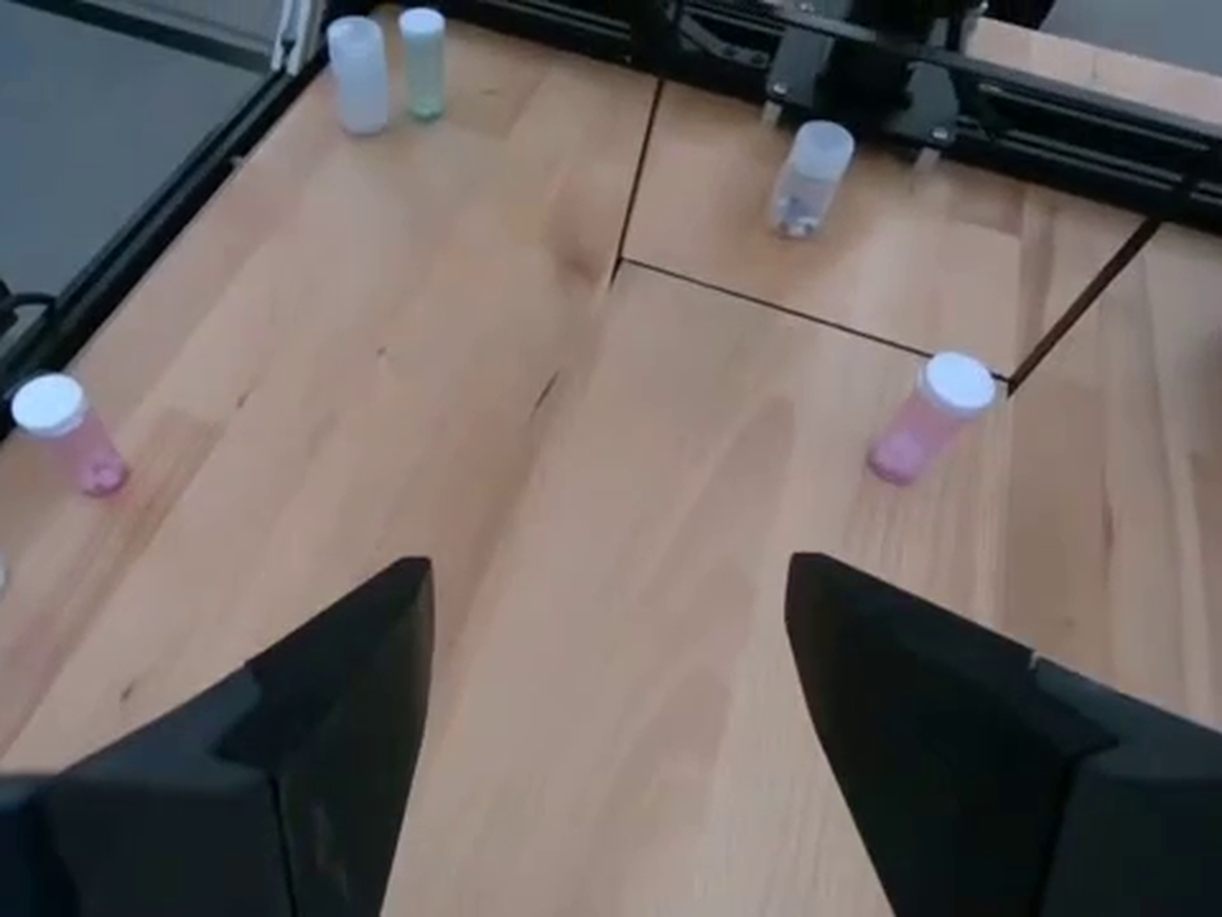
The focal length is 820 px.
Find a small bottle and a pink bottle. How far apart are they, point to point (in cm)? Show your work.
Small bottle: pixel (823, 143), depth ≈ 45.6 cm
Pink bottle: pixel (953, 393), depth ≈ 31.1 cm
Difference in the image plane ≈ 15.0 cm
Depth difference = 45.6 - 31.1 = 14.5 cm
Total distance = √(difference in the image plane² + depth difference²) = √(15.0² + 14.5²) = 20.9 cm
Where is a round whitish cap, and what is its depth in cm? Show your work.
Location: (49, 403)
Edges: (11, 406), (85, 406)
Size in pixels = 85 - 11 = 74 px
Real size ≈ 2.8 cm
Distance = focal length × real size / size in pixels = 820 × 2.8 / 74 = 31.0 cm
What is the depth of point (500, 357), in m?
0.437
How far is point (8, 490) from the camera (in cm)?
37.7
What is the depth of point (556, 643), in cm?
31.0
